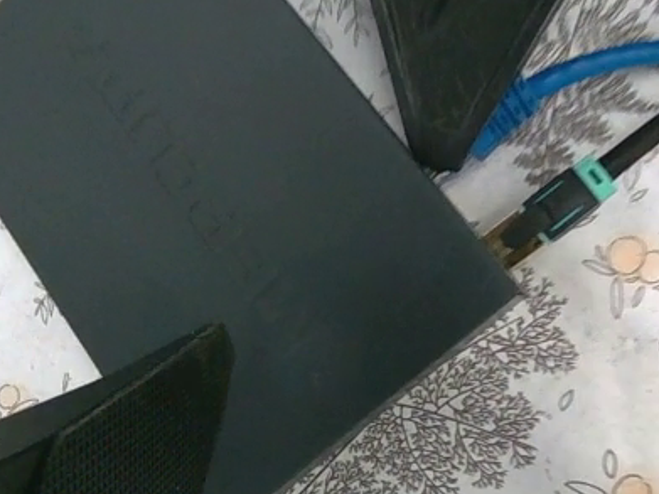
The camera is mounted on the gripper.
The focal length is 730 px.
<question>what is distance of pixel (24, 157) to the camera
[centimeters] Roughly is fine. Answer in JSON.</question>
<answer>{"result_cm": 22}</answer>
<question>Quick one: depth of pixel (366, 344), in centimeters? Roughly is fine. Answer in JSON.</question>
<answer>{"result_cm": 18}</answer>
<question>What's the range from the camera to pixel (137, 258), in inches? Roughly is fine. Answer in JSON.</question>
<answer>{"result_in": 8}</answer>
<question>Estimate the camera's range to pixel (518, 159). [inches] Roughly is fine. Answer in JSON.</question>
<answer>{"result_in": 8}</answer>
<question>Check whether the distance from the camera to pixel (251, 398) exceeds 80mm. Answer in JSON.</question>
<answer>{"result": true}</answer>
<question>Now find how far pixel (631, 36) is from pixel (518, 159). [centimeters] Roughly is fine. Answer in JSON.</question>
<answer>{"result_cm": 5}</answer>
